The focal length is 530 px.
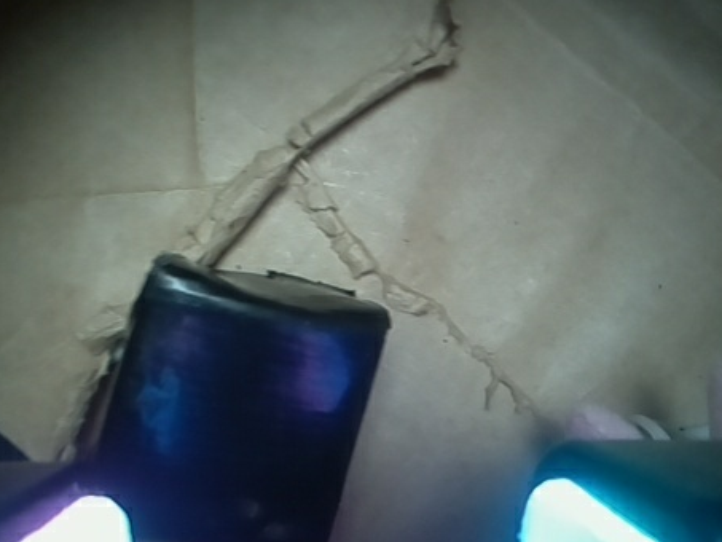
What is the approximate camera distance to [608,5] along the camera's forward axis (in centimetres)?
11.3

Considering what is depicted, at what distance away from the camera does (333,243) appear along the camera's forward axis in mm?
108

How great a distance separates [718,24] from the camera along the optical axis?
0.358 feet

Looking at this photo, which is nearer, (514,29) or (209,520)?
(209,520)

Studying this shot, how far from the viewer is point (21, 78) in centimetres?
10.5

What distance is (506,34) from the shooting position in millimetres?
114

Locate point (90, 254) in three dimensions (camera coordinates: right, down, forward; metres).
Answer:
(-0.055, -0.004, 0.103)

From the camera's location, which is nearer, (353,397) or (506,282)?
(353,397)

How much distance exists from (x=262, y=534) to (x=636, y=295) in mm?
87

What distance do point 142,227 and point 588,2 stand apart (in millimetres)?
104

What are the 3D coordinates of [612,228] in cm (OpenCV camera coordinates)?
(5.1, -0.9, 11.2)

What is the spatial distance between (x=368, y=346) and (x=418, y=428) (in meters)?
0.030

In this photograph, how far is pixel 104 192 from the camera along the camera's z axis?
10.5 centimetres

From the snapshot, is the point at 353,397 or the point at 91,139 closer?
the point at 353,397

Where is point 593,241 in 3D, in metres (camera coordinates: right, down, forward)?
(0.047, -0.006, 0.112)

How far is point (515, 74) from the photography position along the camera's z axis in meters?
0.114

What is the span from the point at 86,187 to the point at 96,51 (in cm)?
3.0

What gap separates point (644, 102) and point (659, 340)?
0.161 ft

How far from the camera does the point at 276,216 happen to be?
0.107m

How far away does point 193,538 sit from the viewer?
0.079 m
